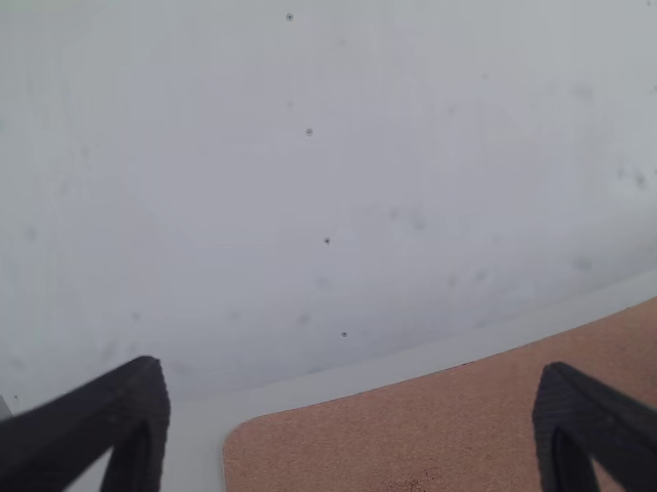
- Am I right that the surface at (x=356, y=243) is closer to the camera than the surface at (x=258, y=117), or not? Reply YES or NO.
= NO.
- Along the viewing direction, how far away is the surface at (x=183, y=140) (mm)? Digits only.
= 649
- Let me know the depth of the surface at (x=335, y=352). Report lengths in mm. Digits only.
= 832
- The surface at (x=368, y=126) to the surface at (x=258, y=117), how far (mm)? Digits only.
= 139
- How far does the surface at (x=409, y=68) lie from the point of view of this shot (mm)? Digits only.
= 678
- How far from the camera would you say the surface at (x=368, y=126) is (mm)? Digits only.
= 699
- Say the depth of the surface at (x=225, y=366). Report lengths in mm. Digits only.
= 799
